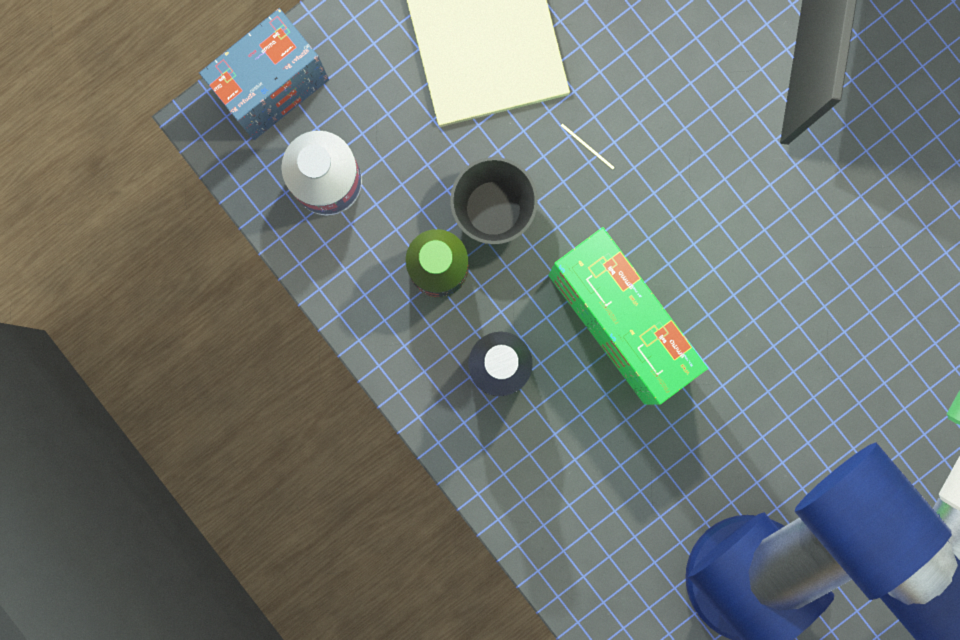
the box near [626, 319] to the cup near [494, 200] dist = 0.27 metres
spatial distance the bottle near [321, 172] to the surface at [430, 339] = 0.27 metres
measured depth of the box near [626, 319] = 2.23 metres
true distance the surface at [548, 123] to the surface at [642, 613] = 0.49 metres
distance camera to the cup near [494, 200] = 2.44 metres
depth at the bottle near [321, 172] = 2.25 metres
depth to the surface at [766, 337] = 2.44 metres
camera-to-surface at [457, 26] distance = 2.43 metres
